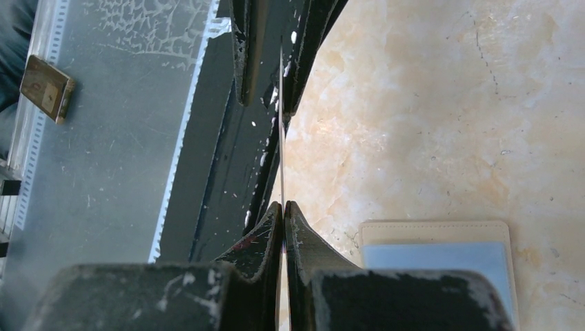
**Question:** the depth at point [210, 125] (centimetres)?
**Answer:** ~33.6 centimetres.

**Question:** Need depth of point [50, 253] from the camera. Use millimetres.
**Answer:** ~494 millimetres.

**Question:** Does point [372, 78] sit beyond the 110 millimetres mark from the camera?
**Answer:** Yes.

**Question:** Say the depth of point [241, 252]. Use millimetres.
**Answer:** ~84 millimetres.

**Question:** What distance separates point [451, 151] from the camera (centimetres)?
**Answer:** ~22.5 centimetres.

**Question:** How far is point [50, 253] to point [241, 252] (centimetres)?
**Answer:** ~58.0 centimetres.

